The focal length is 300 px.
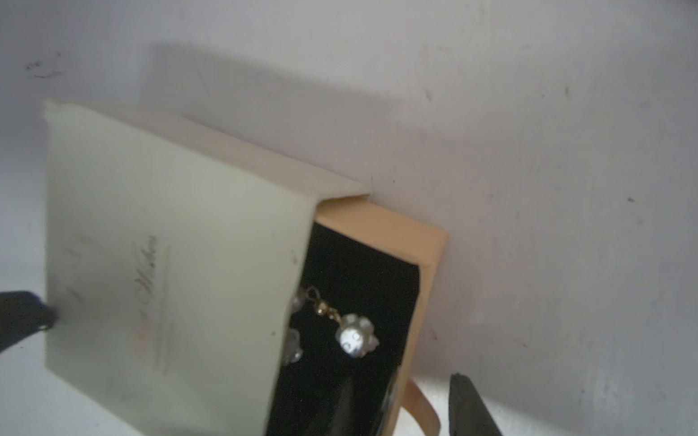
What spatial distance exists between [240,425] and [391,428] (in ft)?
0.148

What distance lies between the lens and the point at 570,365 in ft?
0.276

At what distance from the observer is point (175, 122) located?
0.374 ft

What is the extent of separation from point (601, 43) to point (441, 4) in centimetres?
4.3

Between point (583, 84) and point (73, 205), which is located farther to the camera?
point (73, 205)

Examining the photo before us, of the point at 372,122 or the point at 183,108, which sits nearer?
the point at 372,122

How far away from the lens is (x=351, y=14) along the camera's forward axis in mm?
95

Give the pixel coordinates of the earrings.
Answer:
(354, 335)

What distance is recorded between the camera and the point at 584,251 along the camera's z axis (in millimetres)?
79

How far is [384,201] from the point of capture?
0.099m

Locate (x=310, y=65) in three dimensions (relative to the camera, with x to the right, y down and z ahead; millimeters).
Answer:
(-13, -48, 102)

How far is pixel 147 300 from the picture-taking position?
0.102 meters

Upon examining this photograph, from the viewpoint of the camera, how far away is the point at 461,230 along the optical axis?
0.299 ft

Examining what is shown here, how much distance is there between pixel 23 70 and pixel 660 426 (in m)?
0.284

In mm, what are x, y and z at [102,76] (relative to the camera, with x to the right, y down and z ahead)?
(-107, -57, 139)

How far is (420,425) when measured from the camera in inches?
4.05

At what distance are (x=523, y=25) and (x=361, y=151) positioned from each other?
0.056 metres

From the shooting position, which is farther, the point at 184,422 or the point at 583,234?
the point at 184,422
